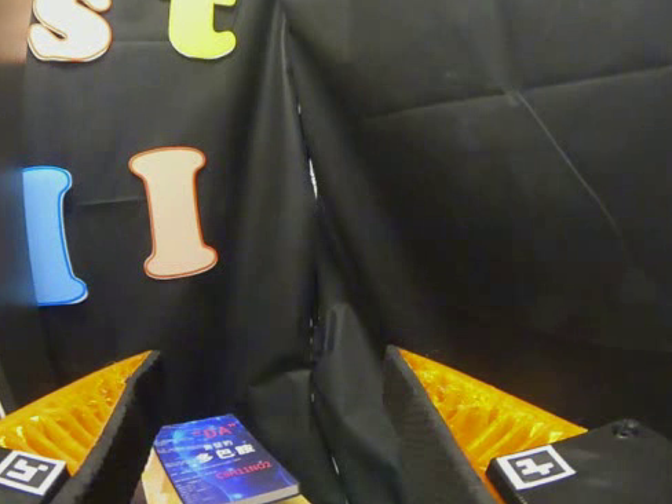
Looking at this photo, what's the depth of the book seen at 222,466? Use a full sentence. From the viewpoint of this photo, the book seen at 222,466 is 581 millimeters away.
For this image, is the camera closer to the spot at pixel 83,328 or not, when compared with the spot at pixel 614,161? Reply YES or NO. NO.
How far does the book seen at 222,466 sit from the spot at pixel 333,124? Use a full sentence. The straight-line distance between the spot at pixel 333,124 and the book seen at 222,466 is 726 millimeters.
Depth estimate for the spot at pixel 333,124, please. Use a full sentence. The distance from the camera to the spot at pixel 333,124 is 842 millimeters.
